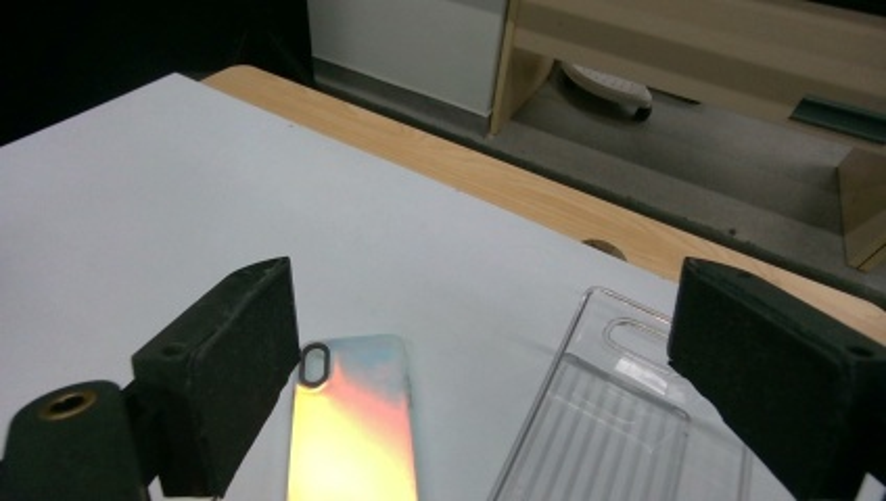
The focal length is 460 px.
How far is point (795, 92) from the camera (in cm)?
112.4
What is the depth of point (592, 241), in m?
0.440
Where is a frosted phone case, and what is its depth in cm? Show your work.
Position in the image: (352, 464)
Opposite edges: (293, 417), (408, 417)
Size in the image = 408 - 293 = 115 px
Physical size ≈ 7.1 cm
Distance from the camera = focal length × physical size / size in the image = 460 × 7.1 / 115 = 28.4 cm
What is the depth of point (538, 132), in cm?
169.6
